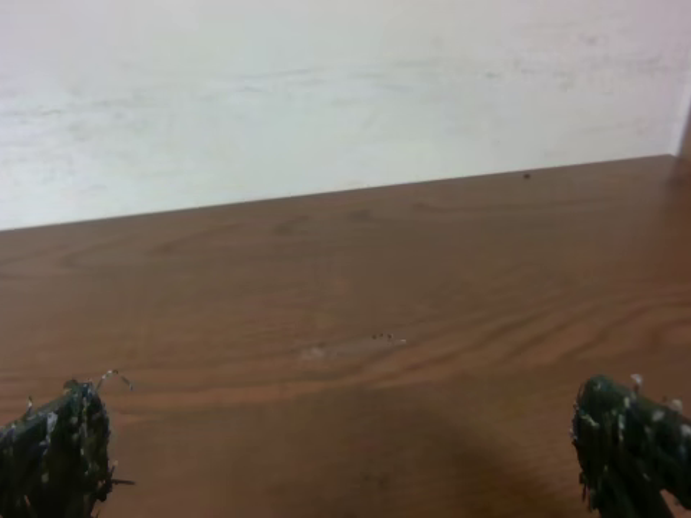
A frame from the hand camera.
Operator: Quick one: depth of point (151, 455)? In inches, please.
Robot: 11.2
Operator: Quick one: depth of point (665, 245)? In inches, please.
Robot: 17.3
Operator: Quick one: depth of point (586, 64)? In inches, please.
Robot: 22.4
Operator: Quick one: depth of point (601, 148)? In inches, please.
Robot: 24.7
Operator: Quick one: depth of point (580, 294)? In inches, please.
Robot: 15.2
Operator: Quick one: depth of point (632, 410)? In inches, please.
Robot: 3.1
